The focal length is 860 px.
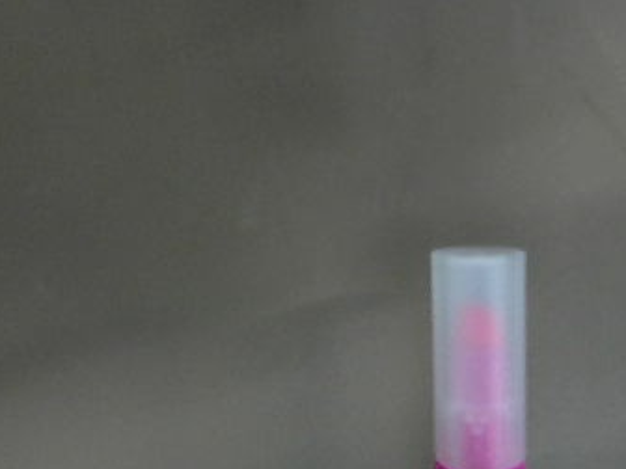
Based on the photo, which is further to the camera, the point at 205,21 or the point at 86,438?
the point at 86,438

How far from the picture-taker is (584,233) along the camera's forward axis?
0.514ft

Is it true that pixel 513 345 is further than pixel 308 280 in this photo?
No

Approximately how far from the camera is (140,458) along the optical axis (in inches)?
7.09

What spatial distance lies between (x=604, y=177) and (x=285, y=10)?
65mm

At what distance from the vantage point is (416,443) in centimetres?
17.0

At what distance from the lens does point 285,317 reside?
168mm

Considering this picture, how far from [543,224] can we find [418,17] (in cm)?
4.4

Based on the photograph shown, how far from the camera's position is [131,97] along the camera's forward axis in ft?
0.54

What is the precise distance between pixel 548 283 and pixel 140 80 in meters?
0.09

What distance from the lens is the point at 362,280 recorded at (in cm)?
16.4

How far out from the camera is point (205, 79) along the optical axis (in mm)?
160

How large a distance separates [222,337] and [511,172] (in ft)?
0.21

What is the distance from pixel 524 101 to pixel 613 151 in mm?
19

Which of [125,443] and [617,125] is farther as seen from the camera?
[125,443]

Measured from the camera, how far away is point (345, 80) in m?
0.16

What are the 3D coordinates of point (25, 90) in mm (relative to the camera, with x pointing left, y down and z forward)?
(53, -27, 167)

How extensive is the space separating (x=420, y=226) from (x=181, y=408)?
6.0 cm

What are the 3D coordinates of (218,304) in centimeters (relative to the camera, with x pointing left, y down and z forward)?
(1.8, 1.4, 17.0)

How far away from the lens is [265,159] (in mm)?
163

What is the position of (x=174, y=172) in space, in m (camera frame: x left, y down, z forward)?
(0.026, -0.012, 0.167)
